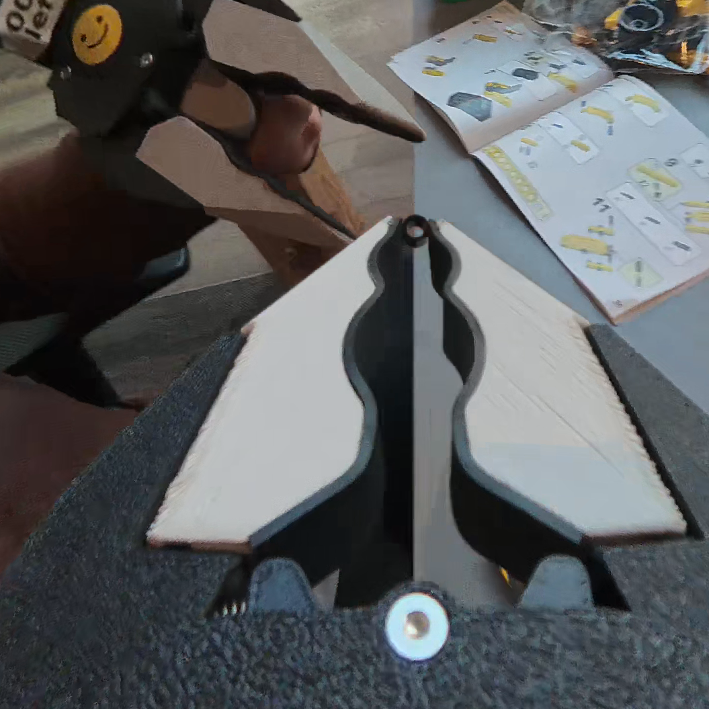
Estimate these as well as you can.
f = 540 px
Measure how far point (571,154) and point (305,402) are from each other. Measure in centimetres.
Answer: 32.8 cm or so.
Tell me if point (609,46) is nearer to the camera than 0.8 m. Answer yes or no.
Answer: yes
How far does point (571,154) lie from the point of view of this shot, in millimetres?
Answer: Roughly 335 mm from the viewpoint.
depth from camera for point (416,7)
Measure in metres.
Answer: I'd estimate 0.536 m.
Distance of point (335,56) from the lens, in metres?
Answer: 0.186 m or so.
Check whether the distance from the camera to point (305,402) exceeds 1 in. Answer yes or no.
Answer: yes
